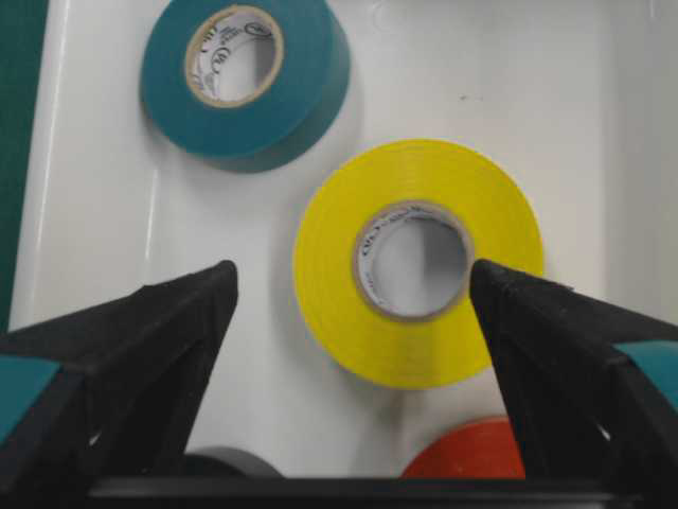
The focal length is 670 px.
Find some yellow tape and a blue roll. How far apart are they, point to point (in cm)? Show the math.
Yellow tape: at (436, 350), depth ≈ 19.0 cm
Blue roll: at (255, 133), depth ≈ 22.0 cm
Gap in the image plane ≈ 8.6 cm
Depth gap = 22.0 - 19.0 = 3.0 cm
Total distance = sqrt(gap in the image plane^2 + depth gap^2) = sqrt(8.6^2 + 3.0^2) = 9.1 cm
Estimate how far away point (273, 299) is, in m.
0.229
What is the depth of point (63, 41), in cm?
22.4
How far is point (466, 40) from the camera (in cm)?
22.1
